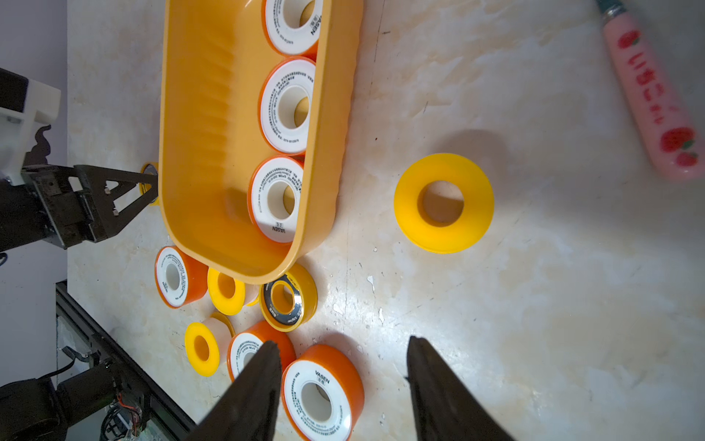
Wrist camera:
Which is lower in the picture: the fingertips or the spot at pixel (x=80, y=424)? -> The spot at pixel (x=80, y=424)
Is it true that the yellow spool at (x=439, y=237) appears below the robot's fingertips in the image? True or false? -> False
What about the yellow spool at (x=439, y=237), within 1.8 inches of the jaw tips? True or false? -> False
